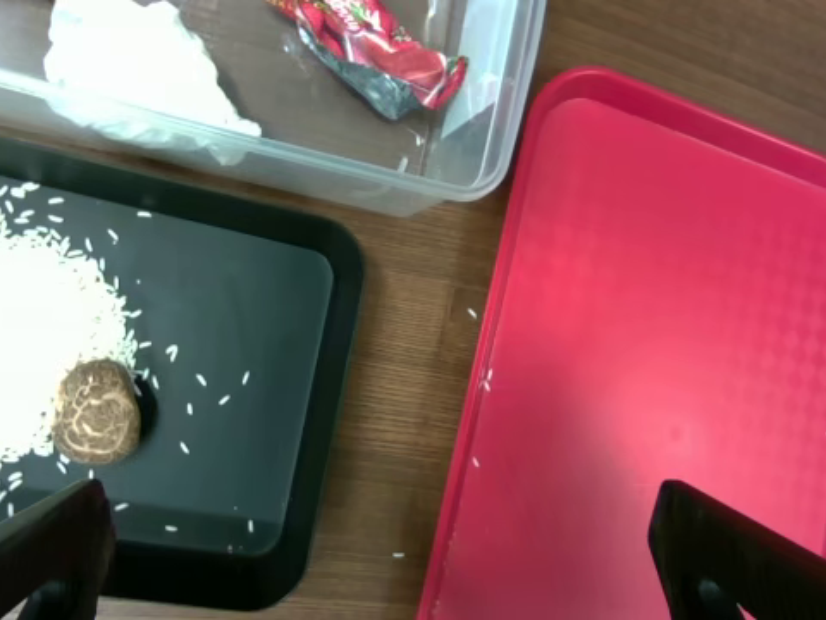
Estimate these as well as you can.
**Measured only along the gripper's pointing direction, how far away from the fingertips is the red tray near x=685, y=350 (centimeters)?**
Approx. 24.1 centimeters.

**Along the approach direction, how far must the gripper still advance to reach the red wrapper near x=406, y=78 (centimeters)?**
Around 24.0 centimeters forward.

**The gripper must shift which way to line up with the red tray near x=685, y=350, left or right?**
Right for the red tray near x=685, y=350.

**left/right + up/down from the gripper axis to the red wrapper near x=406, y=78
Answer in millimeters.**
To center the red wrapper near x=406, y=78 on the tool axis, the gripper moves 11 millimeters right and 54 millimeters up.

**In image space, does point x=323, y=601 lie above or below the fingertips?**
In the 2D image, point x=323, y=601 is below the fingertips.

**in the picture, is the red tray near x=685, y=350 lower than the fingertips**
No.

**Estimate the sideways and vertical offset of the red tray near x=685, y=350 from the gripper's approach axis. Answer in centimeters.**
In the gripper's own frame, pointing the fingers straight at the red tray near x=685, y=350 calls for a shift of 19.4 centimeters right and 10.8 centimeters down.

